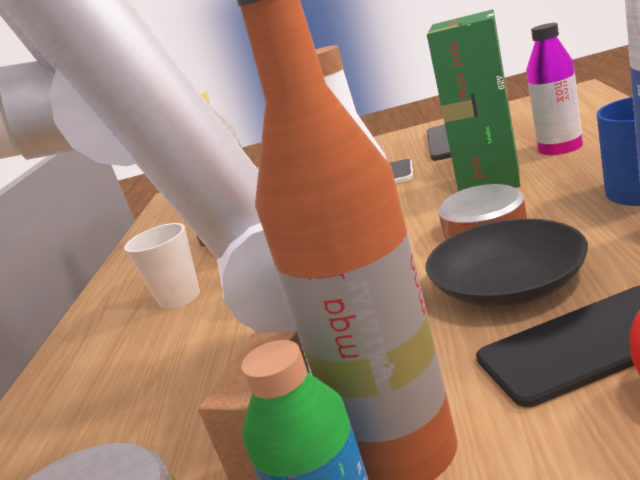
<question>How far are the cup at (165, 264) and point (1, 272) from each other?</question>
<answer>23.7cm</answer>
<question>what's the real distance the bottle at (553, 93) to the can at (480, 207)</question>
<answer>22.7cm</answer>
<question>Tell me the distance from the viewpoint to the can at (480, 207).</question>
<answer>63.8cm</answer>
<question>For this image, is the camera closer to the bottle at (553, 93) or not, when compared with the bowl at (507, 261)? (yes/no)</question>
<answer>No</answer>
<question>How far is the cup at (165, 264) from where the picture was taken?</question>
<answer>67.7cm</answer>
<question>Which of the two, point (1, 272) or point (420, 363), is further from the camera?</question>
<answer>Point (1, 272)</answer>
<question>Which is the closer of the two, point (579, 327) or point (509, 267)?</question>
<answer>Point (579, 327)</answer>
<question>Point (193, 116): less than 30cm from camera? (yes/no)</question>
<answer>No</answer>
